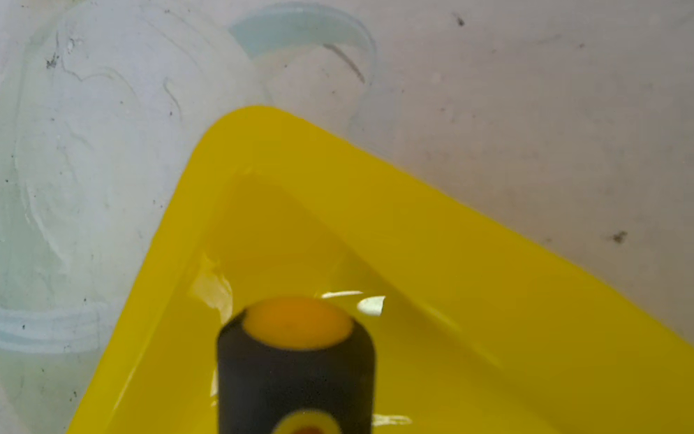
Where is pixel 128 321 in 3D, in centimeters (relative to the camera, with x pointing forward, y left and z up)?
(11.6, 5.6, -2.5)

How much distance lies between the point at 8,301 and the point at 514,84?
25.4 centimetres

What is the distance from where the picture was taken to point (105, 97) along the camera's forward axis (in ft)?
0.651

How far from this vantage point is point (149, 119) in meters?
0.189

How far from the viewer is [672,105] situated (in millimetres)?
122

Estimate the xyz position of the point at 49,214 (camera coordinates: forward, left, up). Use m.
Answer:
(0.216, 0.147, 0.001)

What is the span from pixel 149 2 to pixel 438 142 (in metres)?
0.136

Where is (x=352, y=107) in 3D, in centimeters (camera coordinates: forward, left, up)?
(15.4, -0.1, 3.4)

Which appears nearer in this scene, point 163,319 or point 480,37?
point 163,319

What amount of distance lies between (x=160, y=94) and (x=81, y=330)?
109mm

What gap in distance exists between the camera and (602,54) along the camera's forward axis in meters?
0.127

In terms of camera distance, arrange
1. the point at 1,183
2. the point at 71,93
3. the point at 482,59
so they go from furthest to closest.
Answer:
1. the point at 1,183
2. the point at 71,93
3. the point at 482,59

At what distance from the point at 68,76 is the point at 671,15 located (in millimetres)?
229

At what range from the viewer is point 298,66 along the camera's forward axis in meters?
0.161

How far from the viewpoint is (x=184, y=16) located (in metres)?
0.180

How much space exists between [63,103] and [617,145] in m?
0.224

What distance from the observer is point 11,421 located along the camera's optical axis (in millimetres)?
229

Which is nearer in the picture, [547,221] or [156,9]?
[547,221]

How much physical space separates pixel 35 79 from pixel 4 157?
0.147 ft

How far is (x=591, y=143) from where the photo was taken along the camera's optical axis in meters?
0.128

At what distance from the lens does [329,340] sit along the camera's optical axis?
0.073 meters

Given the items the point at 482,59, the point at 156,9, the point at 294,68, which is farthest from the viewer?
the point at 156,9

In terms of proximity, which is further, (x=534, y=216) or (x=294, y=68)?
(x=294, y=68)
